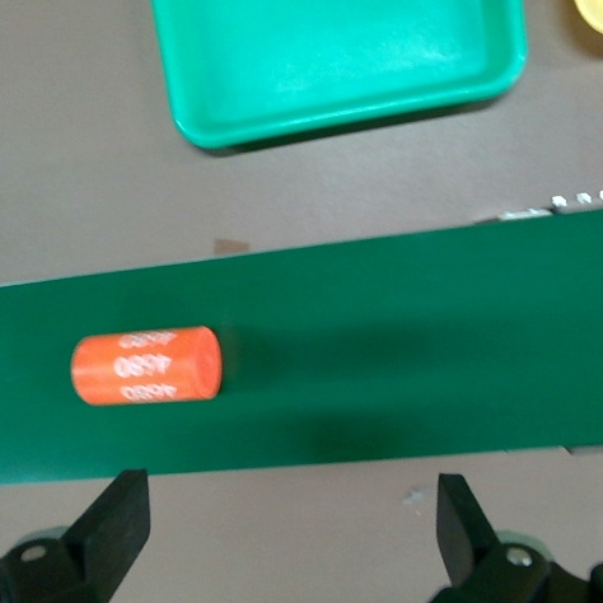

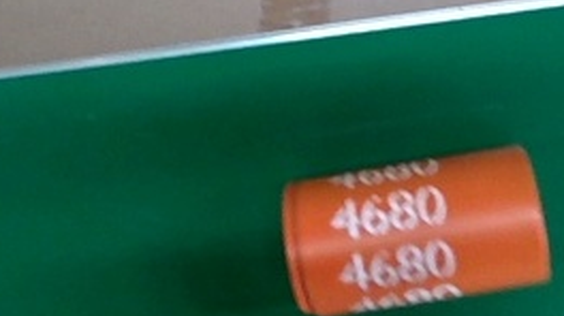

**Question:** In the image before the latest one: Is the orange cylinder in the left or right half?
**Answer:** Left

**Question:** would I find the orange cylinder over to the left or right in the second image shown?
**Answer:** Right

